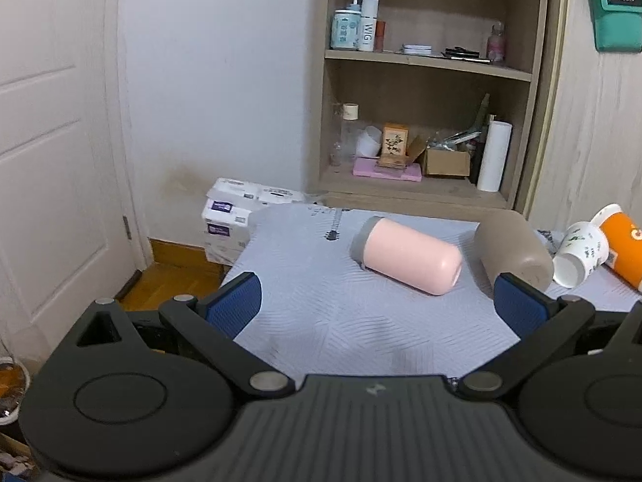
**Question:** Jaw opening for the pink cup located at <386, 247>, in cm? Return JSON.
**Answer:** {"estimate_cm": 5.8}

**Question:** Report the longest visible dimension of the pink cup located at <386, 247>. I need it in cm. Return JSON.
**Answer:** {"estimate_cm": 12.3}

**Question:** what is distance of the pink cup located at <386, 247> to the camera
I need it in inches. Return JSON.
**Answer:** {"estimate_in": 15.4}

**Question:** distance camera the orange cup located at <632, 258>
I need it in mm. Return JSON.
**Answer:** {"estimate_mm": 399}

